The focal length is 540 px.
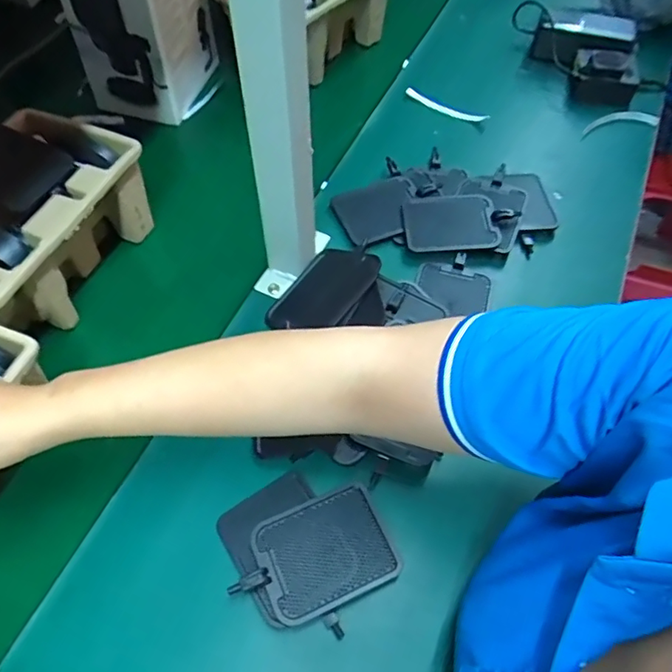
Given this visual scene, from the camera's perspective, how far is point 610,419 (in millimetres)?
259

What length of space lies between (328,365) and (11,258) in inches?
12.47

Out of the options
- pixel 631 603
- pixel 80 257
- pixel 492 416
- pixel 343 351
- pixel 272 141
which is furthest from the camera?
pixel 80 257

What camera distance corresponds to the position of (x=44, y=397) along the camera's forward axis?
348 millimetres

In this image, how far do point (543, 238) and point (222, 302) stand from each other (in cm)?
48.5

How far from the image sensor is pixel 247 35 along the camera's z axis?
362 mm

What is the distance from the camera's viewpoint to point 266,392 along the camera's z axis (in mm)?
337

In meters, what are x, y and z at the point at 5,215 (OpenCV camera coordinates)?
(-0.300, -0.110, 0.493)

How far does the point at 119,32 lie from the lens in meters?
0.62

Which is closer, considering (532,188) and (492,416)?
(492,416)

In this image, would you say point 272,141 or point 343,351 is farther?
point 272,141

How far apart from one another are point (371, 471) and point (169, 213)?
538mm

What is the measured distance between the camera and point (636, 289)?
124.5cm

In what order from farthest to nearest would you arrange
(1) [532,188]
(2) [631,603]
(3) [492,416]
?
1. (1) [532,188]
2. (3) [492,416]
3. (2) [631,603]

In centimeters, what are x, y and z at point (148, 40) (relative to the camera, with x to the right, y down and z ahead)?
(-21.2, -33.6, 61.6)

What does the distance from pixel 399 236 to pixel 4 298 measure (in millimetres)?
381

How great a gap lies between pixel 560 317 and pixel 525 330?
19 mm

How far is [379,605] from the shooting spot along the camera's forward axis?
0.40 metres

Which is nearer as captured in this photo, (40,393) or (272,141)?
(40,393)

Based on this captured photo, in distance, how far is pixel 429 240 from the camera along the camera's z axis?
0.58m

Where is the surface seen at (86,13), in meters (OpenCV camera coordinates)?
(-0.285, -0.368, 0.621)

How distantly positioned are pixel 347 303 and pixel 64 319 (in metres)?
0.27

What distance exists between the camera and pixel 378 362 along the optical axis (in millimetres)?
328
